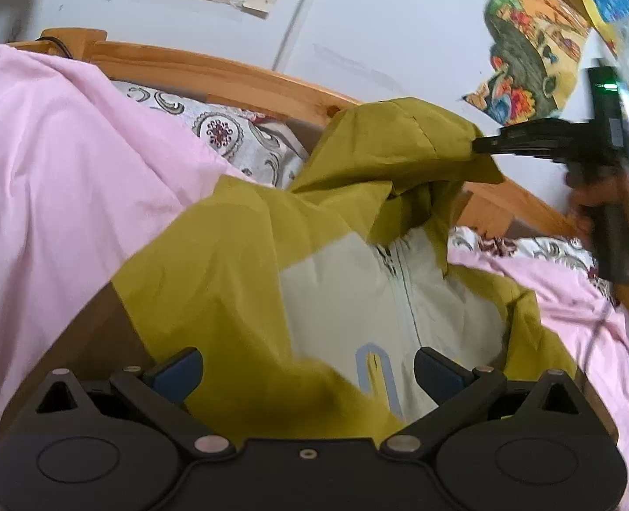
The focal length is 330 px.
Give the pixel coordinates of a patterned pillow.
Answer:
(217, 130)

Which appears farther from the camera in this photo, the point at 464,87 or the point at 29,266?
the point at 464,87

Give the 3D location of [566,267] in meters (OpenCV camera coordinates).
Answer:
(0.409, 0.013, 0.423)

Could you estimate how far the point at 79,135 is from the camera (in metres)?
0.18

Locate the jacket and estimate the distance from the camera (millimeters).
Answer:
(226, 275), 189 millimeters

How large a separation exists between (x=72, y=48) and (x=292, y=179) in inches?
15.80

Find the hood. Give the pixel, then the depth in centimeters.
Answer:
(396,144), 35.4 centimeters

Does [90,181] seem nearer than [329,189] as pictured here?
Yes

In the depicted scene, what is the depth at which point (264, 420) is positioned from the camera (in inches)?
6.22

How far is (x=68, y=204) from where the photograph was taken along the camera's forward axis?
170 millimetres

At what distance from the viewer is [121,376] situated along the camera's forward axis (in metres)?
0.08

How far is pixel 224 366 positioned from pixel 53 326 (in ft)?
0.37

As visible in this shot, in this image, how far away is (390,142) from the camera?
13.98 inches

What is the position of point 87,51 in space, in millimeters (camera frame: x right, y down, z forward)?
(-330, -310, 333)

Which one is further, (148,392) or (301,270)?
(301,270)

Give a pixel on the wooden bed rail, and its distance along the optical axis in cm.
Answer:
(217, 73), 39.6 cm

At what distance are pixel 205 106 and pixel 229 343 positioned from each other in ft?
1.07

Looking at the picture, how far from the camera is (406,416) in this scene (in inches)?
8.56

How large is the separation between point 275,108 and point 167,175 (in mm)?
244

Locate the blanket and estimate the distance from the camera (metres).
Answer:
[42,188], 0.157 metres

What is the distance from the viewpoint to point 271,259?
228 mm

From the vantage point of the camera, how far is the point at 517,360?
0.30 metres
